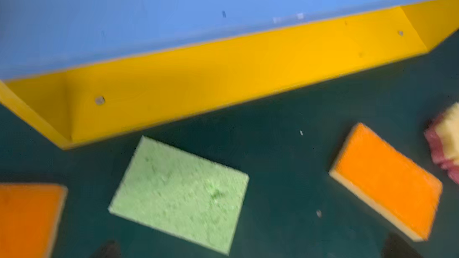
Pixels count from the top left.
> Copying the photo's arrangement of the orange sponge at <399, 189> and the green sponge at <180, 194> onto a shelf, which side would the orange sponge at <399, 189> occupy, right or left?
Right.
> Where should a highlight box go to cover the orange sponge at <399, 189>, left or right?
Right.
